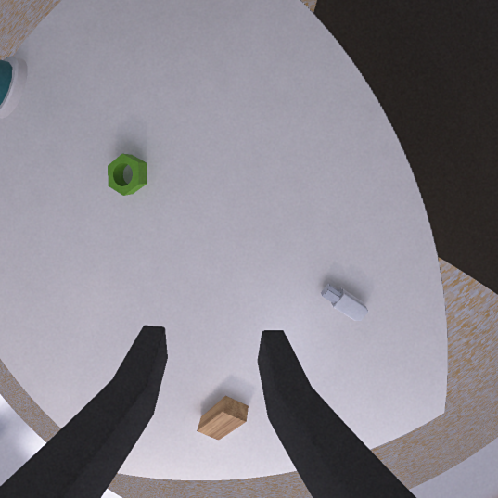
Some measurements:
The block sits 24.2 centimeters from the gripper's fingertips.
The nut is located 18.4 centimeters from the end effector's fingertips.
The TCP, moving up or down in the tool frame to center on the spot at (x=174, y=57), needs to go 16.7 centimeters up.
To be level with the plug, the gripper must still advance 10.9 centimeters.
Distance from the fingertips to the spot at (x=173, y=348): 20.4 centimeters.
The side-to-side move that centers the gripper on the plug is 11.4 centimeters right.
